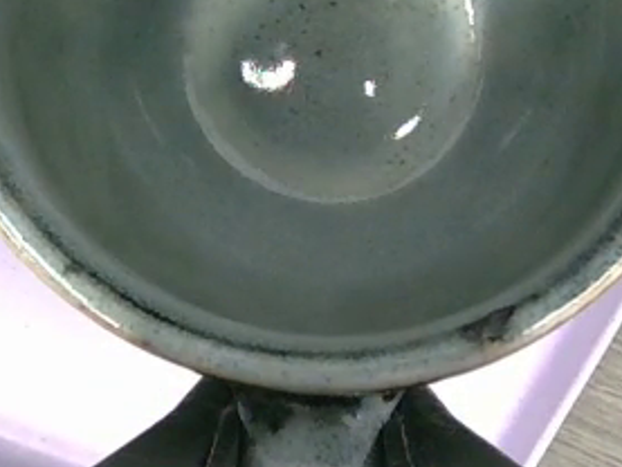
Prompt: delta depth the surface at (77, 409) vs the surface at (232, 151) (centimeters)?
Response: Roughly 7.5 cm farther from the camera.

Prompt: For this image, determine the depth of the surface at (528, 151). In centimeters, please.
Response: Estimated at 11.3 cm.

Prompt: Please determine how far apart the surface at (232, 151) and the surface at (25, 151) are. In centimeters, please.
Response: 3.8 cm

Prompt: Quick one: depth of the surface at (537, 93) (centimeters)?
Response: About 11.4 cm from the camera.

